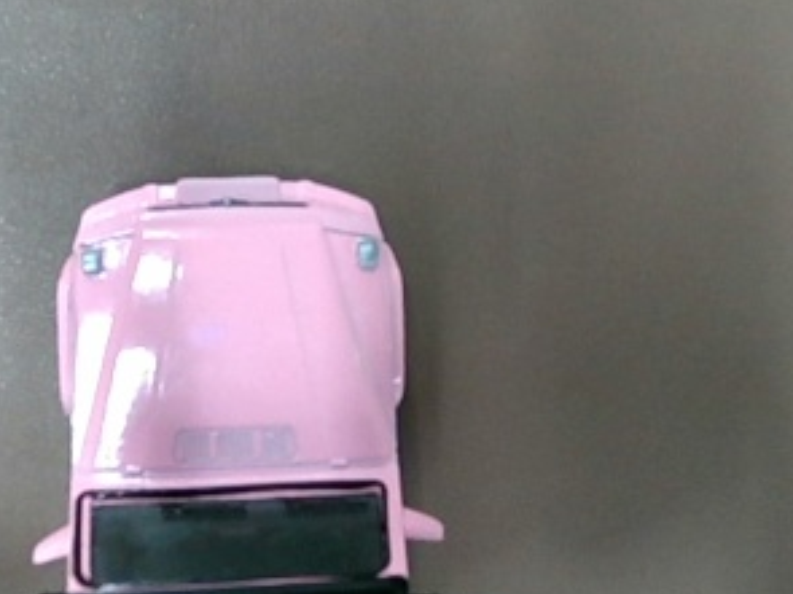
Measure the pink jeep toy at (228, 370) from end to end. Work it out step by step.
Real span ≈ 5.7 cm
Endpoints: (219, 178), (239, 581)
Span in the image = sqrt((239 - 219)^2 + (581 - 178)^2) = 403 px
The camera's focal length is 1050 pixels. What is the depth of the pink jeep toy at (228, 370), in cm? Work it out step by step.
Depth = focal length * real span / span in the image = 1050 * 5.7 / 403 = 14.9 cm
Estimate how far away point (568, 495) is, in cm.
17.9
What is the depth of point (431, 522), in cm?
16.5
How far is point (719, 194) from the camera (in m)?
0.178
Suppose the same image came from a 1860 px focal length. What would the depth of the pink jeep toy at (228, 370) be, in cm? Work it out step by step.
Depth = focal length * real span / span in the image = 1860 * 5.7 / 403 = 26.3 cm
